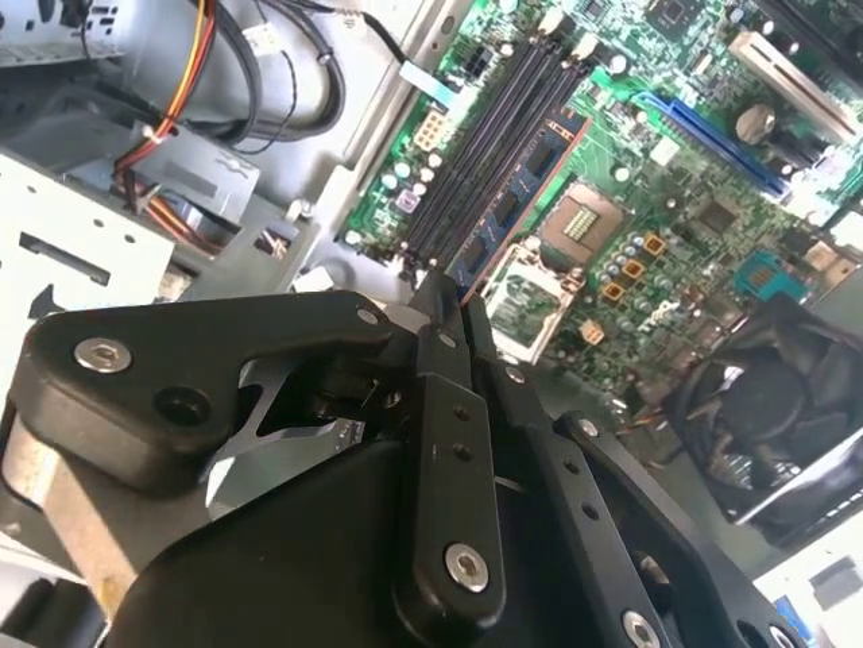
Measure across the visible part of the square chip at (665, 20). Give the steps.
True span ~ 2.4 cm
Edges: (647, 20), (695, 20)
Span in pixels = 695 - 647 = 48 px
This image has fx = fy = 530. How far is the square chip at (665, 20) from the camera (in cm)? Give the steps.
Depth = focal length * true span / span in pixels = 530 * 2.4 / 48 = 26.5 cm
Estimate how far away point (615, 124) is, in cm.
29.1
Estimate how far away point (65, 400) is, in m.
0.06
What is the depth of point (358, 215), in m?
0.32
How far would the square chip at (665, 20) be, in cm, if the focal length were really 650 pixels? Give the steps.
Depth = focal length * true span / span in pixels = 650 * 2.4 / 48 = 32.5 cm
